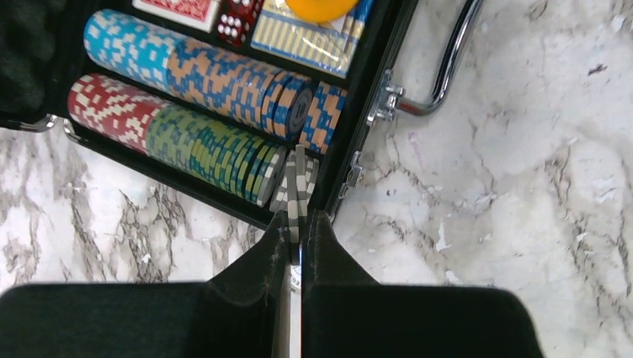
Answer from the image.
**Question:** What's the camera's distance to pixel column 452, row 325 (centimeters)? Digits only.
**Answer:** 3.2

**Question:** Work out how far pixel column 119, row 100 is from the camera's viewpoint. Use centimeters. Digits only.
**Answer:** 23.4

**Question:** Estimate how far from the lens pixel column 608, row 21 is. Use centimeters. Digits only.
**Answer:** 19.6

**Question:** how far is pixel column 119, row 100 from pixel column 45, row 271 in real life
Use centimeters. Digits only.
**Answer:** 19.4

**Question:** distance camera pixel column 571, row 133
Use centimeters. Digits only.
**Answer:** 20.4

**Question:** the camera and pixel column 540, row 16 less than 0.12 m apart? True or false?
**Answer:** False.

